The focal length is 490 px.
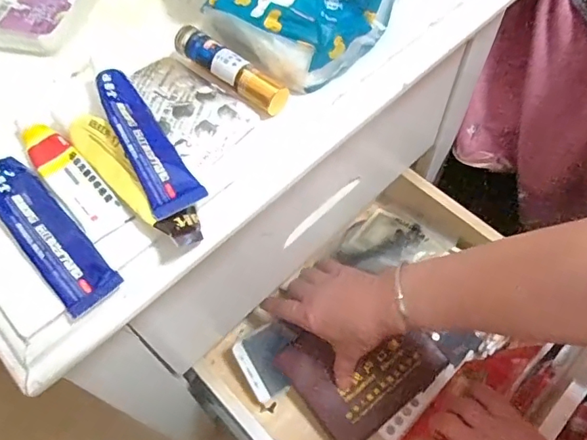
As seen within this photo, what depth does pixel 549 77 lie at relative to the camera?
0.52 metres

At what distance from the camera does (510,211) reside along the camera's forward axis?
61.9 cm

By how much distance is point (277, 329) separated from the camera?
533 millimetres

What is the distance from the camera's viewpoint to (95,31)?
0.33 meters

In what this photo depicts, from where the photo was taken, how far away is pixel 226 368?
21.40 inches

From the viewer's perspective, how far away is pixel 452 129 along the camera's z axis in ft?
1.81

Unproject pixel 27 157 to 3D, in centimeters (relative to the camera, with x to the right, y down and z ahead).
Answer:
(-14.9, -3.5, 27.6)

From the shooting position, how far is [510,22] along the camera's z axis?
0.49 m

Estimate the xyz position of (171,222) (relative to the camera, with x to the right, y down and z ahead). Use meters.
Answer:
(-0.061, 0.001, 0.246)

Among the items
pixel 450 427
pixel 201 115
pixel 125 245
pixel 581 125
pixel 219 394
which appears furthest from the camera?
pixel 581 125

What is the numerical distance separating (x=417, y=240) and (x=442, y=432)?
0.727 feet

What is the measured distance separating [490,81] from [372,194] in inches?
6.98

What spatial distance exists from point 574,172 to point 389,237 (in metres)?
0.21

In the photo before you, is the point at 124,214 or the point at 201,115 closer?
the point at 124,214

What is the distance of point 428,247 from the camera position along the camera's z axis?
22.09 inches

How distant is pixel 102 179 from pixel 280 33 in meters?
0.13

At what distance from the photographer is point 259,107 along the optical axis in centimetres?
28.9

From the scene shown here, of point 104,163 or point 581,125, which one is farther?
point 581,125

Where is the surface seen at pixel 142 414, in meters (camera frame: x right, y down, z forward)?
(-0.168, 0.217, 0.548)

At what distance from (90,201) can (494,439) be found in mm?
340

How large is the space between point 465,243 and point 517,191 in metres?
0.10

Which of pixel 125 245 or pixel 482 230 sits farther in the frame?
pixel 482 230

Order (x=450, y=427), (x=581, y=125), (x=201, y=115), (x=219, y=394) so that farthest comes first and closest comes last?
(x=581, y=125) > (x=219, y=394) > (x=450, y=427) > (x=201, y=115)
